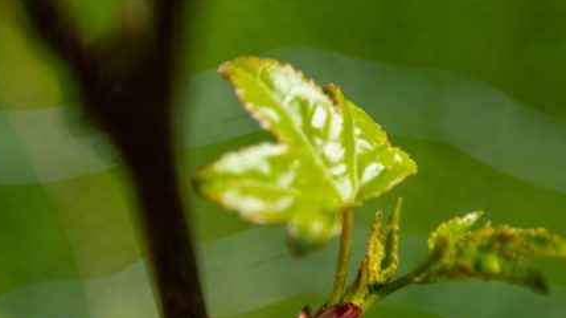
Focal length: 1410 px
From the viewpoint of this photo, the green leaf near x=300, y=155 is 17 centimeters away.
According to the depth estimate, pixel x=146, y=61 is 16 centimeters from the camera.
